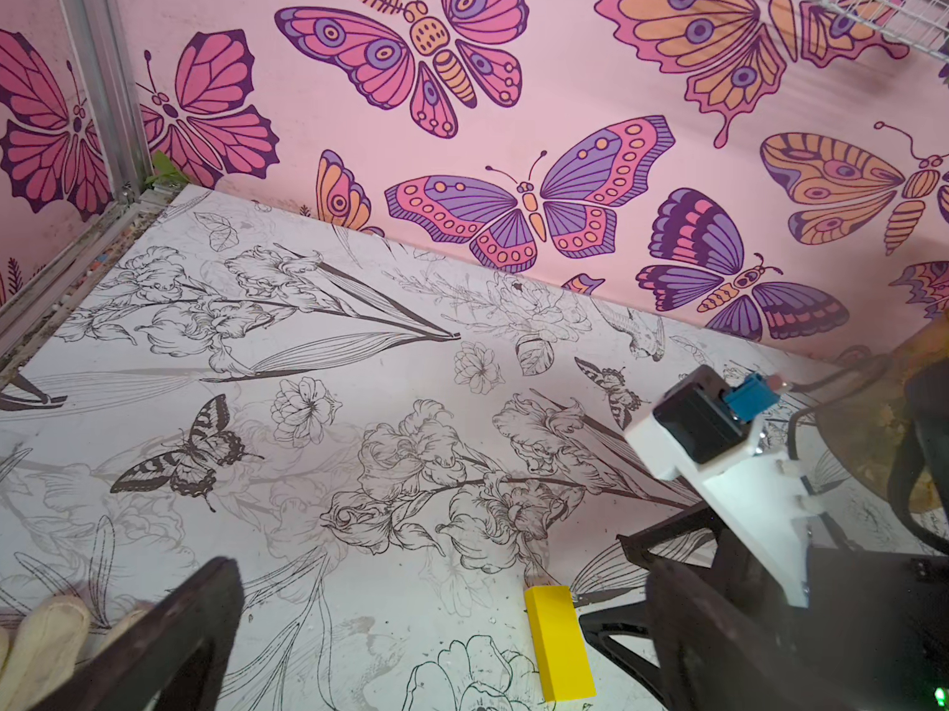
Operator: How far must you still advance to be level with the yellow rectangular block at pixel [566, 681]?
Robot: Estimated 85 mm.
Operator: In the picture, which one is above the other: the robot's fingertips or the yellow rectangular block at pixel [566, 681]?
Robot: In the picture, the robot's fingertips are above the yellow rectangular block at pixel [566, 681].
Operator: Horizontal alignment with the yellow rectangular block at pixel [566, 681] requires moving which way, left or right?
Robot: From what I can see, right.
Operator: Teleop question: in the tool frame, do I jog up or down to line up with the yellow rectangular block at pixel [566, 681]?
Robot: You'd move down.
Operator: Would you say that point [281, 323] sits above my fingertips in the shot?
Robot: Yes.
